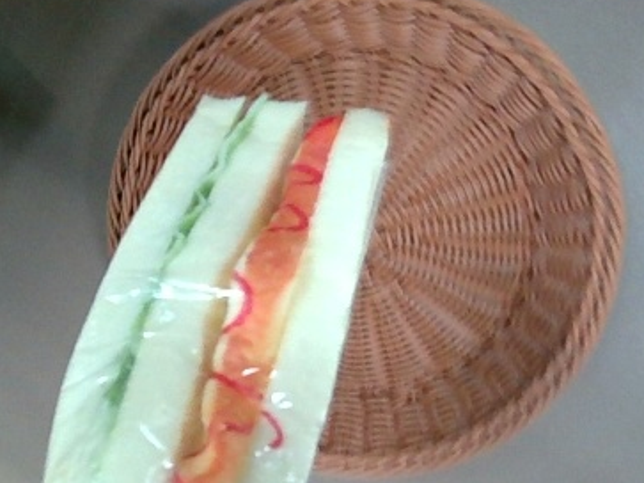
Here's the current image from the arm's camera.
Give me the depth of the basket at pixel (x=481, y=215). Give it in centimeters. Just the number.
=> 42.3
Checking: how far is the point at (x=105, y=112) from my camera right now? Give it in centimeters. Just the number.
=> 45.3
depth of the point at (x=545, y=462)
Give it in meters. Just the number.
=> 0.469
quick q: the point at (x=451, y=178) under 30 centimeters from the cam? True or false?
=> False
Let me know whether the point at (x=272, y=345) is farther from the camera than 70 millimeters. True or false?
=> True
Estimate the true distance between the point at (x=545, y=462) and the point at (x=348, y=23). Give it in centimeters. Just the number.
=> 31.3
